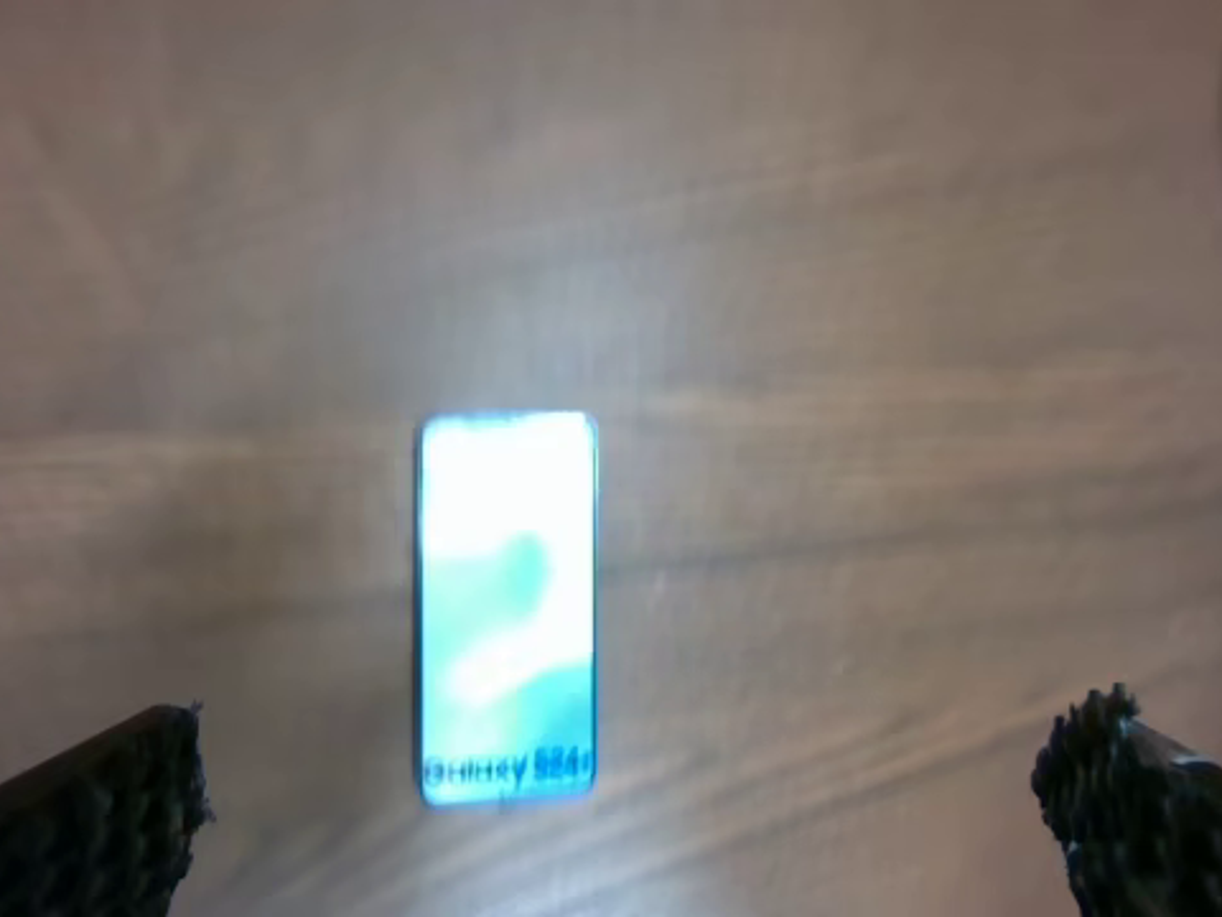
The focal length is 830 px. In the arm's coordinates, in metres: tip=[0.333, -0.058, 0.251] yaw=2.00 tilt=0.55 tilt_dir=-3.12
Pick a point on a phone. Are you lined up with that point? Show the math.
Phone: at (505, 462)
Spot straight below the gripper: (453, 564)
Error right in the image ≈ 0.020 m
Error up in the image ≈ 0.042 m
Image right, in the arm's axes = (cos(yaw), sin(yaw)) = (cos(2.00), sin(2.00)) = (-0.416, 0.909)
Image up, in the arm's axes = (-sin(yaw), cos(yaw)) = (-0.909, -0.416)
Move = error right * image right + error up * image up = 0.020 * (-0.416, 0.909) + 0.042 * (-0.909, -0.416) = (-0.046, 0.001) m
Target = tip + move = (0.333, -0.058) + (-0.046, 0.001) = (0.287, -0.057) m
Distance to move = sqrt((-0.046)^2 + 0.001^2) = 0.046 m
Lined up (within 0.02 m)? 0.046 >= 0.02, so no
